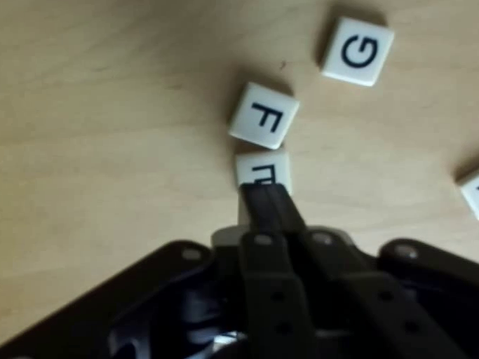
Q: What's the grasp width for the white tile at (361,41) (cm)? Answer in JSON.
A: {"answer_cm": 1.8}
